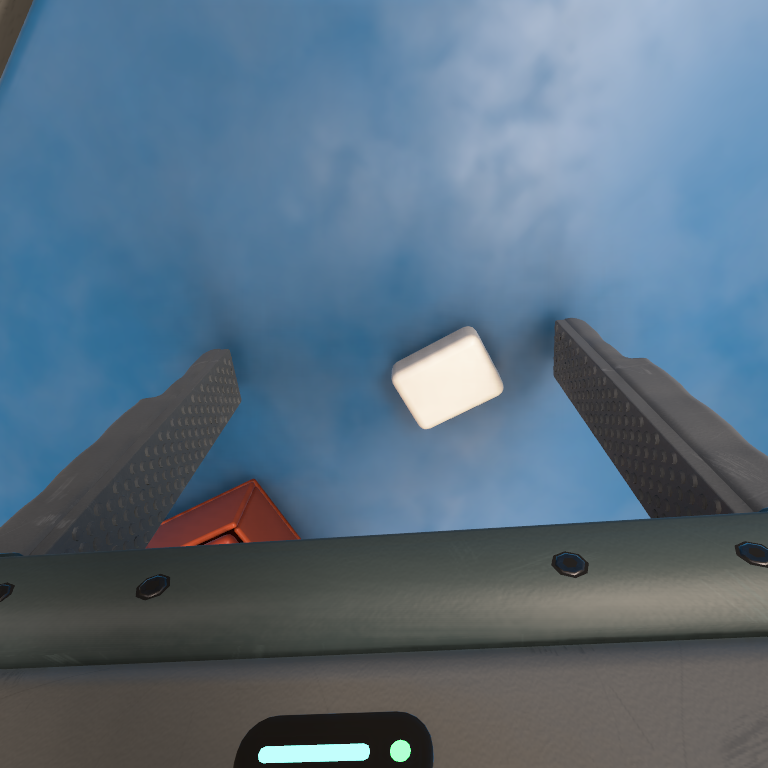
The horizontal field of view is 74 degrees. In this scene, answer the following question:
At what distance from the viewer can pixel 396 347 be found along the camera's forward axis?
0.223 m

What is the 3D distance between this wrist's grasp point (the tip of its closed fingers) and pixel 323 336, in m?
0.034

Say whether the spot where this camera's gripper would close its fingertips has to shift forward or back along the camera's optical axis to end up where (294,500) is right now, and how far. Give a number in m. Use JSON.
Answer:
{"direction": "forward", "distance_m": 0.050}

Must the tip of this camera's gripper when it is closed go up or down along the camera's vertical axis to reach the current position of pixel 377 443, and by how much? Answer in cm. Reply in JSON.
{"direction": "down", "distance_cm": 3.7}

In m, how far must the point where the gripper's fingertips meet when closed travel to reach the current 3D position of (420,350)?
0.017

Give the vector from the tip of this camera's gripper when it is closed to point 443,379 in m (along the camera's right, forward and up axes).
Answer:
(0.021, 0.001, -0.007)

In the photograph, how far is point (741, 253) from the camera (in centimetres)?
20.2

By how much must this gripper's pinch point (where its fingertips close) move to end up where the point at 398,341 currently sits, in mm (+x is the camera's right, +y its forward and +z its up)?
(3, 14, 9)

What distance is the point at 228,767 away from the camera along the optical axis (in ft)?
0.162

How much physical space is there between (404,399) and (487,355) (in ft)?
0.126

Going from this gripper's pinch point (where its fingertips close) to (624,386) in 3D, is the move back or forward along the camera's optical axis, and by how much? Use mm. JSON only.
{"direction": "back", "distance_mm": 68}

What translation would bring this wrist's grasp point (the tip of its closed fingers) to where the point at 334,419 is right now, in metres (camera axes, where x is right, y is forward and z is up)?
(-0.026, 0.030, -0.025)

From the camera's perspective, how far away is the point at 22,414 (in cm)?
24.3

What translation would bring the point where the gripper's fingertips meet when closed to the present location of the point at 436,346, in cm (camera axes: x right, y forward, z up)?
(1.9, 0.4, 0.7)

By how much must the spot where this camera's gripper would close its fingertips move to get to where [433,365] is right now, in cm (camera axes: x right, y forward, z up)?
(1.7, -0.2, -0.1)

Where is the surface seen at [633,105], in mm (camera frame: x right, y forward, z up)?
(89, 183, 99)

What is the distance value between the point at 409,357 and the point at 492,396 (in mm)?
38

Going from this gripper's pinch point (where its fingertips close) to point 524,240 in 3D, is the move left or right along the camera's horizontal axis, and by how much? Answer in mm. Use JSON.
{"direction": "right", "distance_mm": 53}

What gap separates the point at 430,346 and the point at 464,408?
0.030 m

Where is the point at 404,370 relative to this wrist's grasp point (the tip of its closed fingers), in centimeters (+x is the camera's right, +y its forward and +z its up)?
(0.5, 0.2, -0.3)
